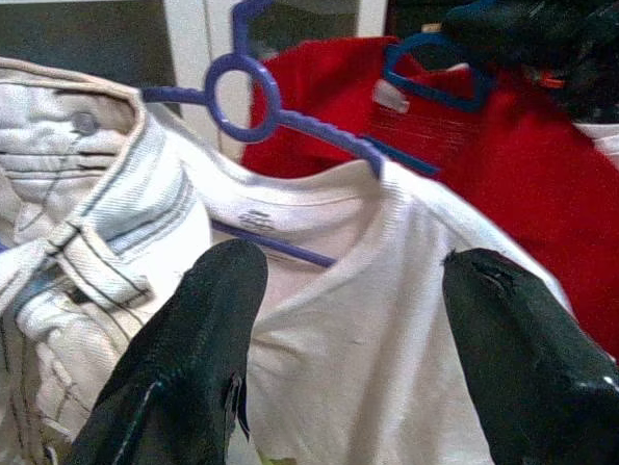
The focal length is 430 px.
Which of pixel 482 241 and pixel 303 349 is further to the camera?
pixel 303 349

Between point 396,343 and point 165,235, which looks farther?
point 396,343

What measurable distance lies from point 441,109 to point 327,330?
0.177 meters

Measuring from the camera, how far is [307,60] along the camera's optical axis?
0.330 metres

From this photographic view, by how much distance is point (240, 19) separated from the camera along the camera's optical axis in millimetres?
194

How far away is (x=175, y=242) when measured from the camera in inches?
7.34

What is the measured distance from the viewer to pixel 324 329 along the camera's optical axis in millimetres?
255

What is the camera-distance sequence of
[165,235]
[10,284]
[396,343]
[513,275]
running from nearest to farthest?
[513,275], [10,284], [165,235], [396,343]

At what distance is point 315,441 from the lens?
1.036ft

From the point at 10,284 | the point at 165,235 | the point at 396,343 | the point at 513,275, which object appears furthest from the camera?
the point at 396,343

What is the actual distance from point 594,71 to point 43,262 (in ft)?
0.932

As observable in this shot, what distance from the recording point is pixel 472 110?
11.38 inches

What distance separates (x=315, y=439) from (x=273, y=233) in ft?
0.562

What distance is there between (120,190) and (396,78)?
22.5 cm

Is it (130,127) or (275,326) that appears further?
(275,326)

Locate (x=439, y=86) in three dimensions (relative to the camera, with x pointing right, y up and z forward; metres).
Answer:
(0.094, 0.105, 0.301)

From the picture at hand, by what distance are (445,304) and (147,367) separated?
0.069 m

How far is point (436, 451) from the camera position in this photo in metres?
0.268

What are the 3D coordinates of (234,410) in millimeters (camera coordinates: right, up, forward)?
(-15, -35, 83)

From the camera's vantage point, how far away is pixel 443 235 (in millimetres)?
204

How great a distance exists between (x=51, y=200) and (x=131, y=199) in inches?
1.58

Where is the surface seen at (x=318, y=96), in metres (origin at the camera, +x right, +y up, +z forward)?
(0.007, 0.108, 0.333)

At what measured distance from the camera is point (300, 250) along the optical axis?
0.240 metres
